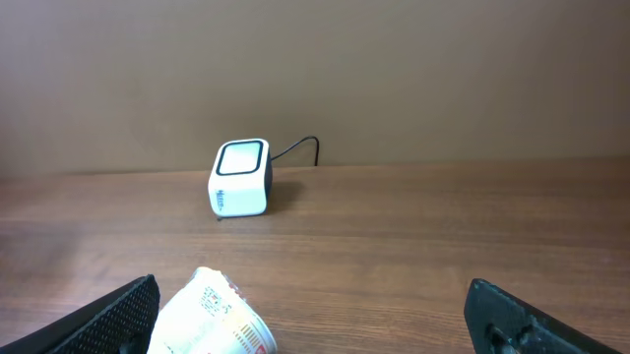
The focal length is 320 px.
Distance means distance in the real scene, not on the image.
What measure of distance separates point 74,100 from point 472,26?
78.6cm

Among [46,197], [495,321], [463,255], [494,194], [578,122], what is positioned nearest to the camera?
[495,321]

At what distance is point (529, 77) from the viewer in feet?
1.66

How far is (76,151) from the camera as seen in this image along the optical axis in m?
0.74

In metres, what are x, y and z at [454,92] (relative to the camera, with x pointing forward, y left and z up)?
(0.536, -0.239, 0.140)

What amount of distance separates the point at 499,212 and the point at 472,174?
0.12 meters

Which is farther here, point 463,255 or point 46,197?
point 46,197

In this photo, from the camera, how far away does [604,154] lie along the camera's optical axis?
0.54 m

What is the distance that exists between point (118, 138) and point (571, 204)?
0.84 metres

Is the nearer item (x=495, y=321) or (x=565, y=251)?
(x=495, y=321)

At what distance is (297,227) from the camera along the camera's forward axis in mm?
457

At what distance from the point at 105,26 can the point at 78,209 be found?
34.9 centimetres

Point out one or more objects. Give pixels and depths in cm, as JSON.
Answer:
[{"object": "white noodle cup", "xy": [212, 315], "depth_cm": 23.0}, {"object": "white barcode scanner", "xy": [242, 177], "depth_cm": 48.8}]

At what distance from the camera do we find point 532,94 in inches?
20.31

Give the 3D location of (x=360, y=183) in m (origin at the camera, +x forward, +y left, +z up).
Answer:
(0.558, -0.085, -0.013)

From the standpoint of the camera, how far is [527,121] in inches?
21.10

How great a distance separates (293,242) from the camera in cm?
42.7

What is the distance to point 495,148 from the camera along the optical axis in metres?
0.57
